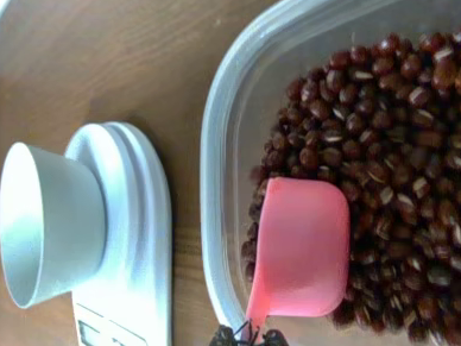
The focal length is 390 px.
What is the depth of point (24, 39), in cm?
58.1
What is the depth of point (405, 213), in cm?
11.6
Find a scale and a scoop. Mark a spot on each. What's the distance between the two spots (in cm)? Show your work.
Scale: at (121, 301), depth ≈ 29.9 cm
Scoop: at (303, 231), depth ≈ 11.9 cm
Gap in the image plane ≈ 13.6 cm
Depth gap = 29.9 - 11.9 = 18.0 cm
Straight-line distance = sqrt(gap in the image plane^2 + depth gap^2) = sqrt(13.6^2 + 18.0^2) = 22.6 cm
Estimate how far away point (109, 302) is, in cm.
31.2
